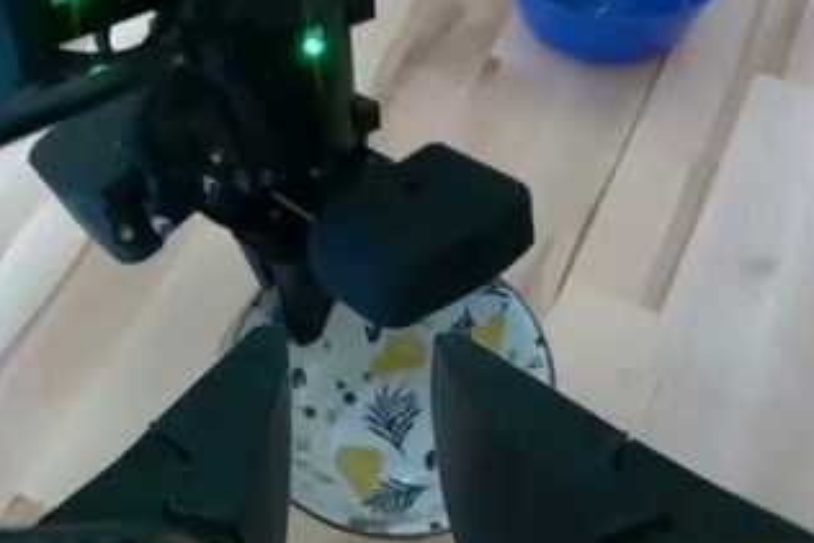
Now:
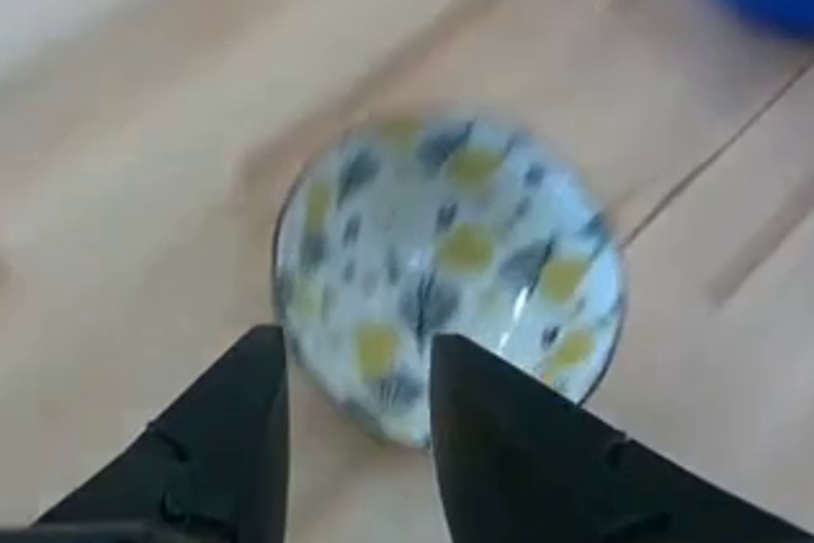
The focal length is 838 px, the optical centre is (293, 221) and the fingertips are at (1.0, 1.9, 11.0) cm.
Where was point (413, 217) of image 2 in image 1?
[347, 350]
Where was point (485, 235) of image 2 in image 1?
[412, 338]
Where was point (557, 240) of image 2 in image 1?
[471, 314]
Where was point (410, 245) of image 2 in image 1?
[354, 371]
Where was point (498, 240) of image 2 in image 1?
[423, 332]
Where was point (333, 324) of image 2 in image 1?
[312, 461]
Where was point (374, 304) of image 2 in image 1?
[341, 429]
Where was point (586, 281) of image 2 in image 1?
[508, 335]
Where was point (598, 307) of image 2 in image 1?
[526, 353]
